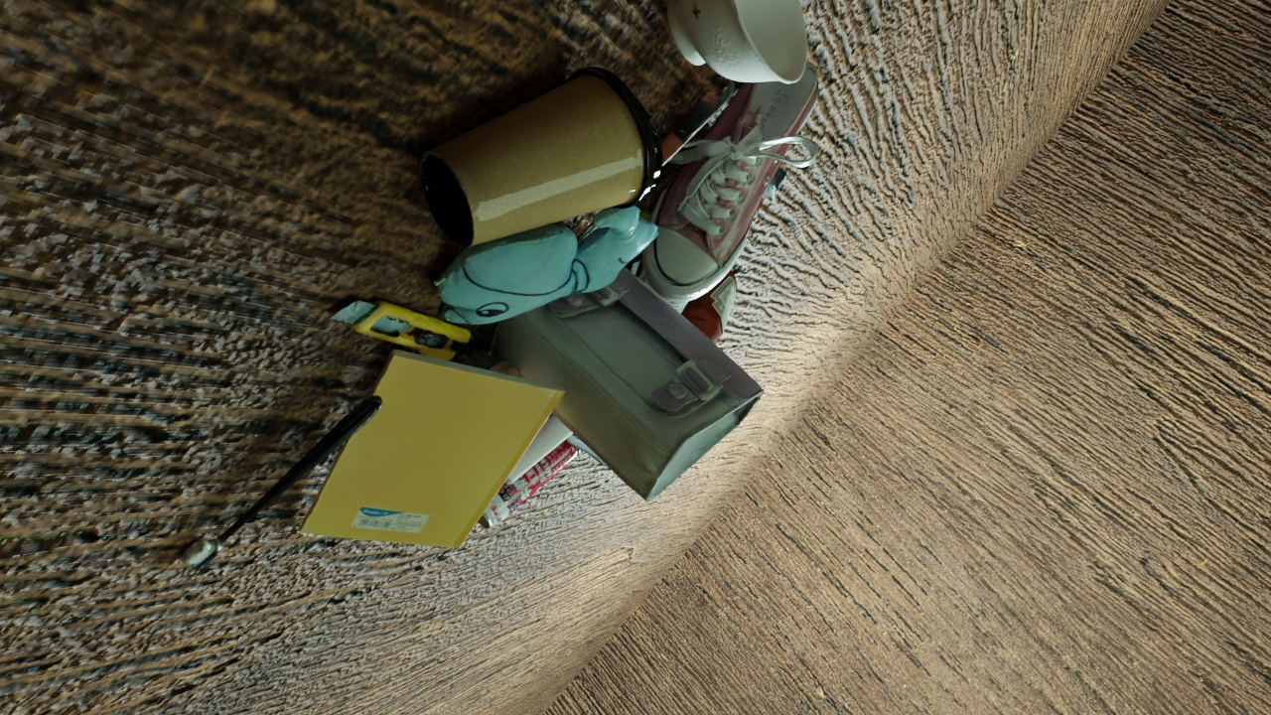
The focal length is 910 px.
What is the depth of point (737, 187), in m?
0.731
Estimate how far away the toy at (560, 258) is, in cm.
65.8
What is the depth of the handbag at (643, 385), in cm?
78.0
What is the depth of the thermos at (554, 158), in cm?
56.9
